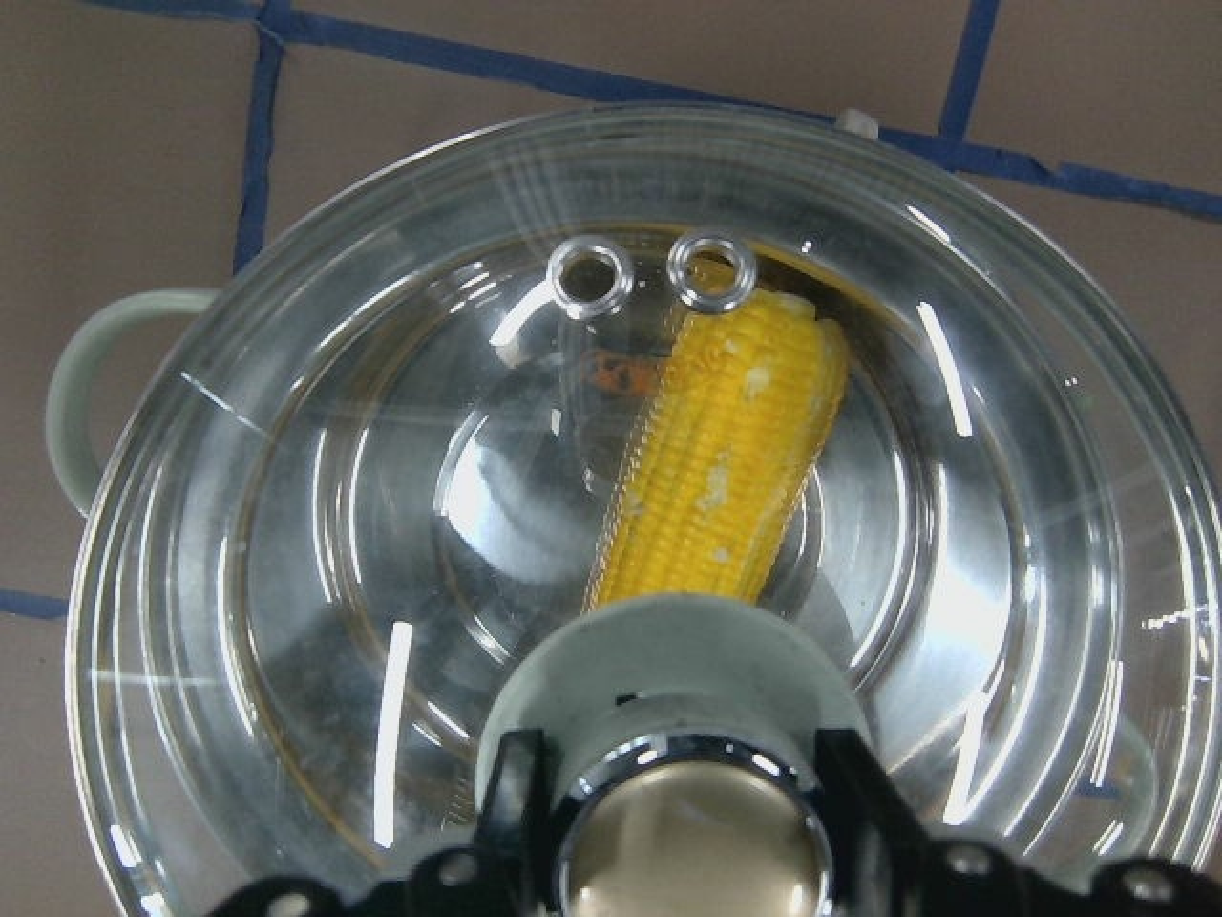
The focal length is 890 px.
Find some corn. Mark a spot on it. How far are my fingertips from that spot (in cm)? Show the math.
Where the fingertips would meet: pixel (680, 778), depth ≈ 16.0 cm
Corn: pixel (736, 425), depth ≈ 24.1 cm
Ahead = object depth − fingertip depth = 24.1 − 16.0 = 8.1 cm
Right of the fingertips ≈ 2.1 cm
Down from the fingertips ≈ -6.7 cm
Straight-line distance = √(ahead² + right² + down²) = √(8.1² + 2.1² + (-6.7)²) = 10.7 cm
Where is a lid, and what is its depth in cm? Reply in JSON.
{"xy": [371, 457], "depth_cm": 25.8}
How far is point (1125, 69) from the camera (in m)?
0.310
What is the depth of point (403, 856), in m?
0.248
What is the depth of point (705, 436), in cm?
24.3
